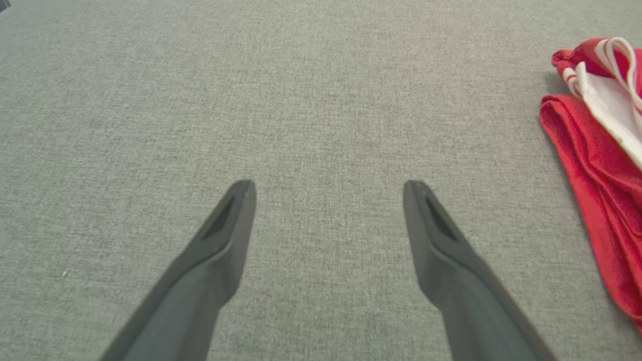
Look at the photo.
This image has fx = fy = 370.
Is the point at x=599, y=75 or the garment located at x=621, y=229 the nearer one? The garment located at x=621, y=229 is nearer the lens.
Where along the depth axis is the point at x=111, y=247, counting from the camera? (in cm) Depth: 16.2 cm.
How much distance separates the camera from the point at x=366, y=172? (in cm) 18.6 cm.
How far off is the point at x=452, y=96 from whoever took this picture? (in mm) 222 mm from the camera.
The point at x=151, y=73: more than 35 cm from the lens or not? nope
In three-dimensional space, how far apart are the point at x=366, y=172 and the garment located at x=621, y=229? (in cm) ~11.4 cm
